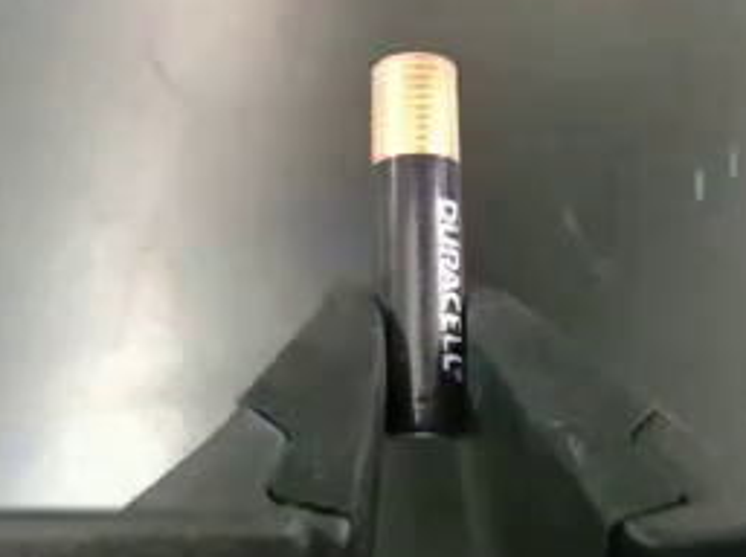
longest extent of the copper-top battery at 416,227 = 44 millimeters.
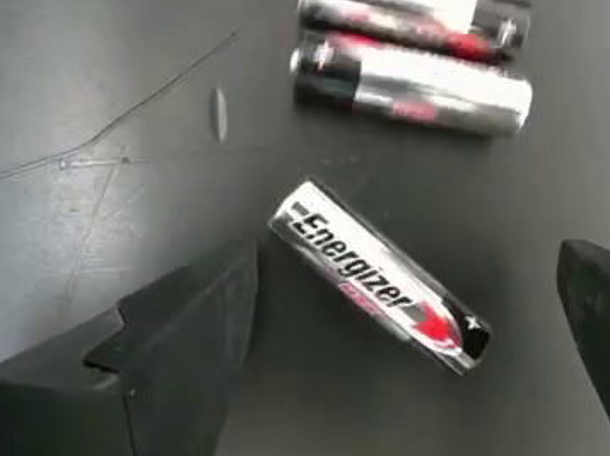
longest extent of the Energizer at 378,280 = 54 millimeters.
